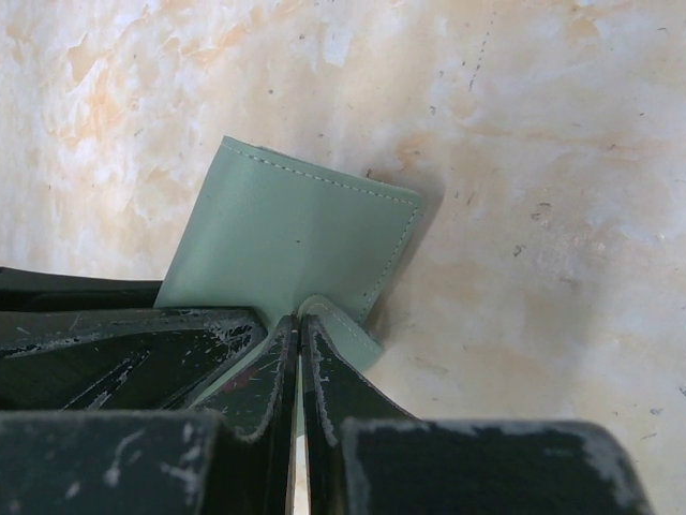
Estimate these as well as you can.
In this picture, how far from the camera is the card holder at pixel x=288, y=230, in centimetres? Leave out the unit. 13.8
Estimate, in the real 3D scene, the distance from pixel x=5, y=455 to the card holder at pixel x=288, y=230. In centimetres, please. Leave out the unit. 11.0
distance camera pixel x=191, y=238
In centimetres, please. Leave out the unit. 13.6
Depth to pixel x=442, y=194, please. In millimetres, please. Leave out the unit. 160
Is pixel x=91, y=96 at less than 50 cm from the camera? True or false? True
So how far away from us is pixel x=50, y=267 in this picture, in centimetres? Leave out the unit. 33.7
